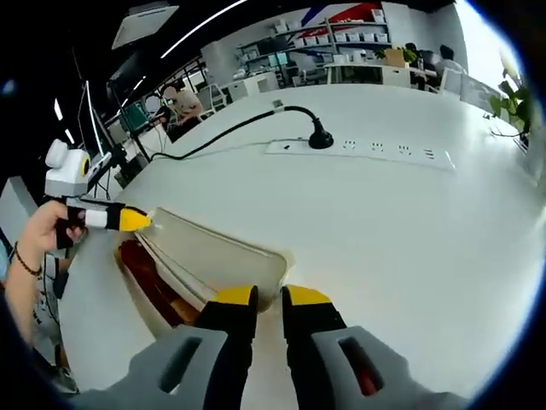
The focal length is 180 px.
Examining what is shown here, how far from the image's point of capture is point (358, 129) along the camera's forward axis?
25.9cm

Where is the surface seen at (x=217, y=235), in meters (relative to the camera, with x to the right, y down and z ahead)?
(-0.054, 0.031, 0.177)

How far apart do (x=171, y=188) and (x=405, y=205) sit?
346mm

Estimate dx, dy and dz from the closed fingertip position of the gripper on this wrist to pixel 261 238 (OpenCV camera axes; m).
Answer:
(-0.019, -0.024, 0.034)

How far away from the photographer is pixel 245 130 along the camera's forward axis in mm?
389

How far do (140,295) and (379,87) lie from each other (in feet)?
2.731

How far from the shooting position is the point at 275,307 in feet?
0.370

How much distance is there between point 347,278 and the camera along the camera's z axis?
114 mm

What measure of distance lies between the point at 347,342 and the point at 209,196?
0.227 metres

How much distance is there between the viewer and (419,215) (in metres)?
0.124

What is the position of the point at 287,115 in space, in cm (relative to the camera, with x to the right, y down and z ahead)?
(4.0, -20.9, 38.8)

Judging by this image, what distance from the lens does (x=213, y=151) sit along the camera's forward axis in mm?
349

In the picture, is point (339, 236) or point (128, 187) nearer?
point (339, 236)

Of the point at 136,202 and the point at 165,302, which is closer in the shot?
the point at 165,302

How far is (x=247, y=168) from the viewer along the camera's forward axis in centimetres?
25.7

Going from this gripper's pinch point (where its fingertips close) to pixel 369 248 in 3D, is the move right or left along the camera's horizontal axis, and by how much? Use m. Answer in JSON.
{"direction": "right", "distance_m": 0.067}

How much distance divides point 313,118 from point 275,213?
0.146 meters

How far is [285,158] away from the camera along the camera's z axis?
249mm

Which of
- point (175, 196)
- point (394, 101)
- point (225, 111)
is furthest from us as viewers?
point (225, 111)

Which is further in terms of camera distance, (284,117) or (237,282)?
(284,117)

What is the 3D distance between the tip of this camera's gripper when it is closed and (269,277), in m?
0.013

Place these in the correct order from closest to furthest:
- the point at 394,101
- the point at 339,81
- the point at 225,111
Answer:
the point at 394,101
the point at 225,111
the point at 339,81

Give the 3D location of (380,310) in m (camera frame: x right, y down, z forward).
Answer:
(0.074, 0.071, 0.088)

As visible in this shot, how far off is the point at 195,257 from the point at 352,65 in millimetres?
2790

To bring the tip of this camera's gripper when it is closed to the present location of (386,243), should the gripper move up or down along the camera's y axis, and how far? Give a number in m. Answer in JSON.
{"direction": "up", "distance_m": 0.024}

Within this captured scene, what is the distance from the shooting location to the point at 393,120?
0.262 m

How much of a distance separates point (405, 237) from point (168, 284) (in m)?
0.218
